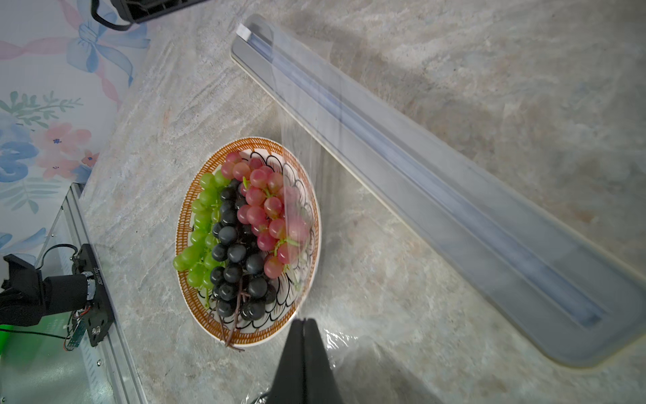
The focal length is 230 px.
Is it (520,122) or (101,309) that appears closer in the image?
(520,122)

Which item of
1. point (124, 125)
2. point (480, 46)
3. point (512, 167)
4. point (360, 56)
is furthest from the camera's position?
point (124, 125)

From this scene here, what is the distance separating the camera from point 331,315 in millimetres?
219

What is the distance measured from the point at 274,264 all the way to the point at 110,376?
402 mm

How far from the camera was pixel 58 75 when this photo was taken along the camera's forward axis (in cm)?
48.3

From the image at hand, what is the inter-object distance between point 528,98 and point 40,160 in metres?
0.89

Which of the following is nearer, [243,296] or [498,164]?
[498,164]

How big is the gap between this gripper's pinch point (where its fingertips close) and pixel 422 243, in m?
0.14

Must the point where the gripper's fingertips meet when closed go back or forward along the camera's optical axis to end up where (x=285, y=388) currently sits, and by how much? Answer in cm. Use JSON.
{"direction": "back", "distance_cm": 3.4}

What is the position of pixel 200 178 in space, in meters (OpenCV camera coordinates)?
(-0.128, -0.026, 0.266)

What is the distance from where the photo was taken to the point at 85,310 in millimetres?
422

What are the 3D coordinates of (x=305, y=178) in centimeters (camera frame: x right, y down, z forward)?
(-0.4, -2.1, 21.9)

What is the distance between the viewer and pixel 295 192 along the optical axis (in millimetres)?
233

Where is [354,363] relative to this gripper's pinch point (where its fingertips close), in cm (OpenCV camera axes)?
(4.0, 8.4, 10.7)

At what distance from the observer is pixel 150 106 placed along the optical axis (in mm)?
454

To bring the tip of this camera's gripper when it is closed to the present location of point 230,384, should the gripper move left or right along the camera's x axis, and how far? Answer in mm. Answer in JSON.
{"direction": "left", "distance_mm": 92}

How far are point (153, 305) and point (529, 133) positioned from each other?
1.616 feet

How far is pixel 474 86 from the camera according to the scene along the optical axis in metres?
0.19

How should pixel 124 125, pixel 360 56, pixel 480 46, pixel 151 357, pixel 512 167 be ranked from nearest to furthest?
1. pixel 512 167
2. pixel 480 46
3. pixel 360 56
4. pixel 151 357
5. pixel 124 125

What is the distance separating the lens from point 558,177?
15.9cm

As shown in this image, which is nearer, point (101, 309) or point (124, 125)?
point (101, 309)

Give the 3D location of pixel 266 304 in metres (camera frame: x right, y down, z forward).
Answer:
(-0.043, 0.099, 0.234)

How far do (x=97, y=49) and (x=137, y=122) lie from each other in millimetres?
198

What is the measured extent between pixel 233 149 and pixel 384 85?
7.11 inches

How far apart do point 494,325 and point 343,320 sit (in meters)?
0.12

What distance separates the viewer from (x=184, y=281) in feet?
0.90

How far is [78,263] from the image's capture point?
46.9cm
